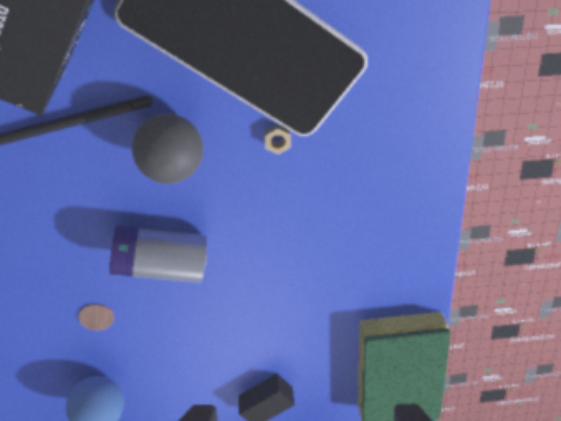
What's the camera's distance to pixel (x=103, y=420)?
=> About 50.8 cm.
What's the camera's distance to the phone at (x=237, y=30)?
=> About 38.0 cm.
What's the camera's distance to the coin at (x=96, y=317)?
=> About 50.1 cm.
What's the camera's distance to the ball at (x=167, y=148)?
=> About 38.4 cm.
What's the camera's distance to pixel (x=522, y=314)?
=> About 188.4 cm.
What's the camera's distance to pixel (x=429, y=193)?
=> About 46.5 cm.
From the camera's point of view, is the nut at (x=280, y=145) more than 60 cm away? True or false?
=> False.
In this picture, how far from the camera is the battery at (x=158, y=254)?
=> About 43.9 cm.
